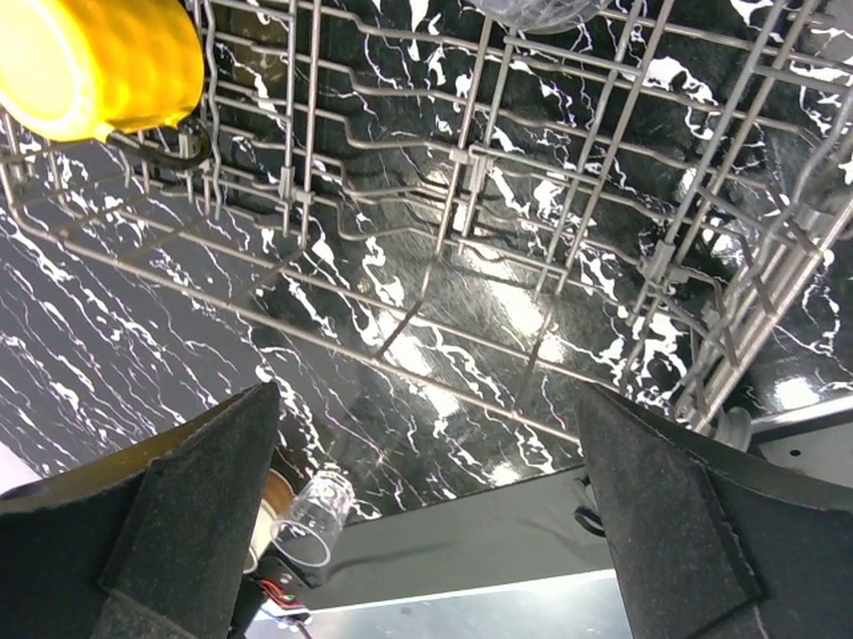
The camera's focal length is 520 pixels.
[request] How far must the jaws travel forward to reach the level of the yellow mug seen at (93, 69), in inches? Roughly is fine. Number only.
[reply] 8
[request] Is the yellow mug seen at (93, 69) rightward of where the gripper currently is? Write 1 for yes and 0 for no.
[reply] 0
